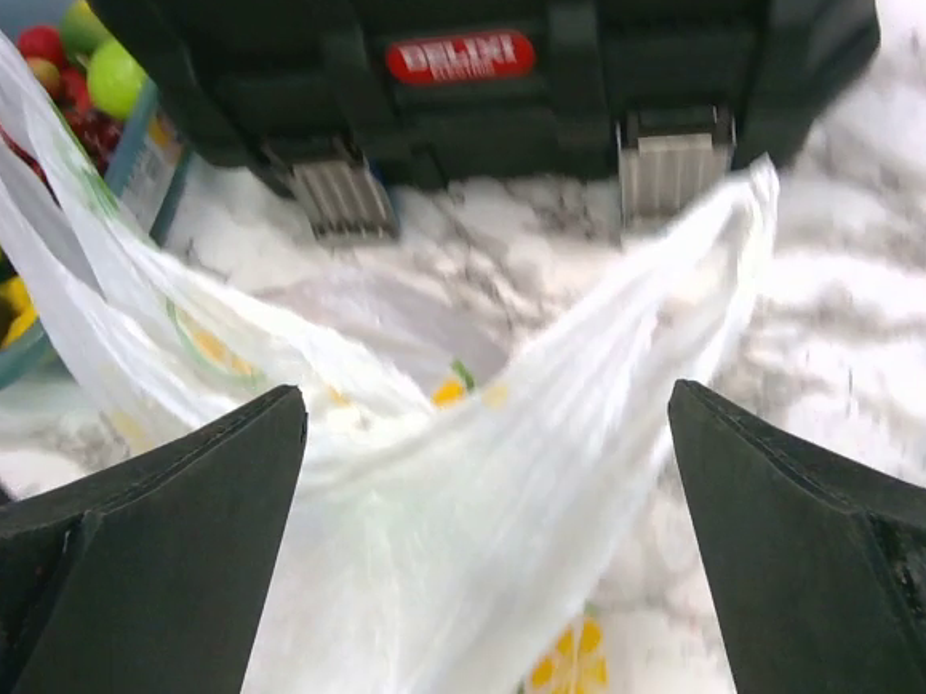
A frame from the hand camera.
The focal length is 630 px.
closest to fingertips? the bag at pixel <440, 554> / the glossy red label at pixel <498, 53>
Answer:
the bag
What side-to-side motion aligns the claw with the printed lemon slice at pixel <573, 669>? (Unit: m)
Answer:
right: 0.037 m
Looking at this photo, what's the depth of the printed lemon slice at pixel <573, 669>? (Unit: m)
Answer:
0.311 m
